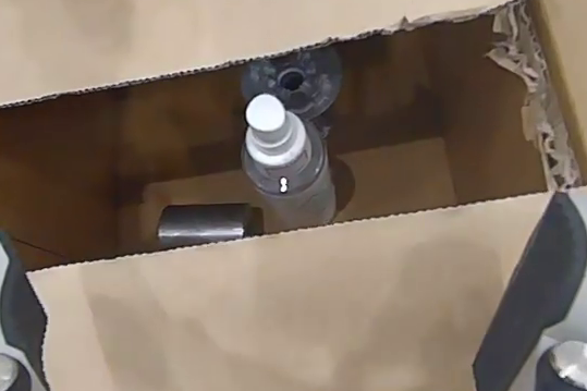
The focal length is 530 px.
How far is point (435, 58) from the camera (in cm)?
31.9
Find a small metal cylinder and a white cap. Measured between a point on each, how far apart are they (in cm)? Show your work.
Small metal cylinder: at (202, 223), depth ≈ 31.0 cm
White cap: at (284, 156), depth ≈ 23.2 cm
Difference across the image ≈ 6.1 cm
Depth difference = 31.0 - 23.2 = 7.8 cm
Total distance = √(difference across the image² + depth difference²) = √(6.1² + 7.8²) = 9.9 cm
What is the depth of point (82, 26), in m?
0.204
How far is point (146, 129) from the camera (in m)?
0.359
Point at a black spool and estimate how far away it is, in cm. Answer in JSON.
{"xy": [292, 77], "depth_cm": 29.5}
